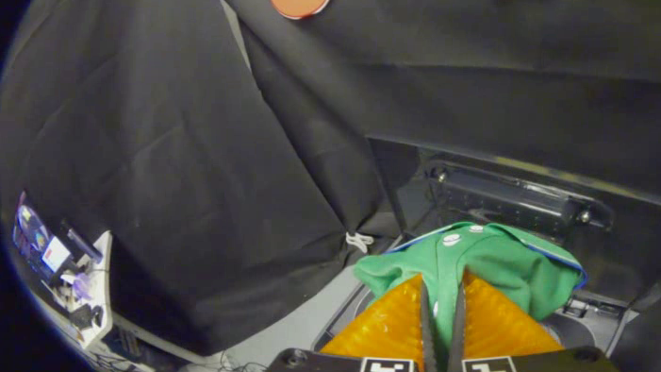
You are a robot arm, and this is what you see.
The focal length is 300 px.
Say the depth of the green garment at pixel [494, 262]. Measure in inches.

~4.6 inches.

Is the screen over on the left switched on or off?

Switched on

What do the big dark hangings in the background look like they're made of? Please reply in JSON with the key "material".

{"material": "fabric"}

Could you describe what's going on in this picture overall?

A gripper with two orange fingers reaches toward a green piece of cloth at the bottom of the view. Dark sheets hang around the area, and a cluttered white desk with a lit screen stands off to the left.

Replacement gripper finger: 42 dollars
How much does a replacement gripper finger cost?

A replacement gripper finger costs 42 dollars.

how far is the green garment at pixel [494, 262] from the surface at [657, 54] in real life
Measure in inches.

~18.5 inches.

How far is the spot at pixel [588, 316] from the surface at [334, 262]? Measure in inches.

~46.2 inches.

